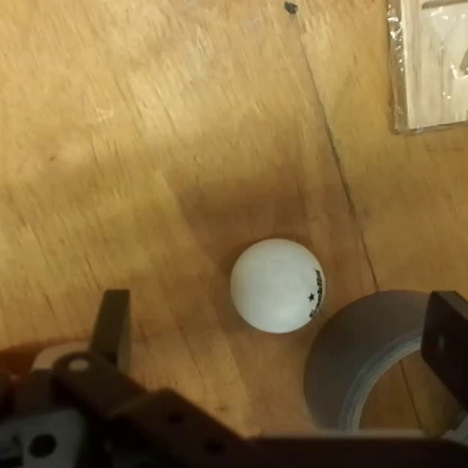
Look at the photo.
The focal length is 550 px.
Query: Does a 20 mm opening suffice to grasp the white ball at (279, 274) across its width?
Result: No
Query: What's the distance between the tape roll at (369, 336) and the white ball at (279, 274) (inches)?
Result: Just about 1.8 in.
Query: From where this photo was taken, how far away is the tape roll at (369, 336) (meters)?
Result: About 0.227 m from the camera.
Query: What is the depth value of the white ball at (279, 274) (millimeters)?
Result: Around 224 mm.
